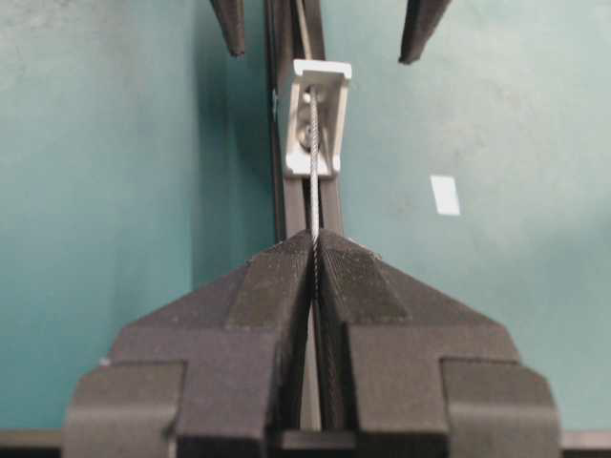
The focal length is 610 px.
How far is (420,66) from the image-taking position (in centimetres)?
28.6

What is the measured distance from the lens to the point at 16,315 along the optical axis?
0.11 metres

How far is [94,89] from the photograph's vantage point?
0.24m

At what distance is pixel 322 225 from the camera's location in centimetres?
20.1

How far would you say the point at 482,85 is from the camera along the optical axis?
0.29 meters

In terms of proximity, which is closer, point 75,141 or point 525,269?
point 75,141

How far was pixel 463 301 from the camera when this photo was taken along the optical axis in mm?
130

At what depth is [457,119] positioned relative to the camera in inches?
10.94

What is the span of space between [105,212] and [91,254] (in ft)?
0.06

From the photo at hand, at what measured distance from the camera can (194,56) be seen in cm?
25.9

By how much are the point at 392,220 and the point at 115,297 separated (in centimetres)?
14.5

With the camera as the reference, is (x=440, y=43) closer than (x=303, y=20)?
No

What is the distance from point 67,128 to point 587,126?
9.35 inches

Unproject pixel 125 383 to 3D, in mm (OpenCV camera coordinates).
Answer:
(-17, 16, 61)

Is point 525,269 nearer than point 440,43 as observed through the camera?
Yes

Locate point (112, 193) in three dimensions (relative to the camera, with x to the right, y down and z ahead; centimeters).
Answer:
(-6.8, -1.2, 22.5)

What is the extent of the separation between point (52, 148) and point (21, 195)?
2.2 centimetres

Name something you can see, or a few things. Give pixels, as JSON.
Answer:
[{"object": "wire", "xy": [314, 173]}]
